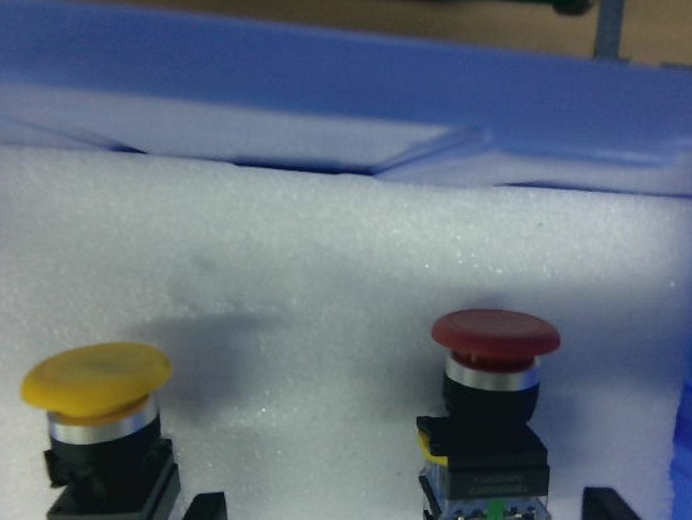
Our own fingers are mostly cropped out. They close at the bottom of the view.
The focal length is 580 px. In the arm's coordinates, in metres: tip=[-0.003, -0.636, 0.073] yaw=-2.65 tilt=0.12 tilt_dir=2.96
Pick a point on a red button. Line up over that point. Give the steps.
Red button: pixel (486, 338)
Going straight down, the gripper lands at: (377, 434)
Offset right in the picture ≈ 0.030 m
Offset up in the picture ≈ 0.041 m
Picture right, in the arm's axes = (cos(yaw), sin(yaw)) = (cos(-2.65), sin(-2.65)) = (-0.882, -0.472)
Picture up, in the arm's axes = (-sin(yaw), cos(yaw)) = (0.472, -0.882)
Move = offset right × picture right + offset up × picture up = 0.030 × (-0.882, -0.472) + 0.041 × (0.472, -0.882) = (-0.007, -0.050) m
Target = tip + move = (-0.003, -0.636) + (-0.007, -0.050) = (-0.010, -0.686) m
Distance to move = √((-0.007)² + (-0.050)²) = 0.050 m
Already lined up (within 0.02 m)? 0.050 ≥ 0.02, so no
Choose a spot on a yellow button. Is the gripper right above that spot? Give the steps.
Yellow button: pixel (94, 381)
Going straight down, the gripper lands at: (377, 434)
Offset right in the picture ≈ -0.085 m
Offset up in the picture ≈ 0.034 m
Picture right, in the arm's axes = (cos(yaw), sin(yaw)) = (cos(-2.65), sin(-2.65)) = (-0.882, -0.472)
Picture up, in the arm's axes = (-sin(yaw), cos(yaw)) = (0.472, -0.882)
Move = offset right × picture right + offset up × picture up = -0.085 × (-0.882, -0.472) + 0.034 × (0.472, -0.882) = (0.091, 0.010) m
Target = tip + move = (-0.003, -0.636) + (0.091, 0.010) = (0.088, -0.626) m
Distance to move = √(0.091² + 0.010²) = 0.092 m
Lined up (within 0.02 m)? 0.092 ≥ 0.02, so no
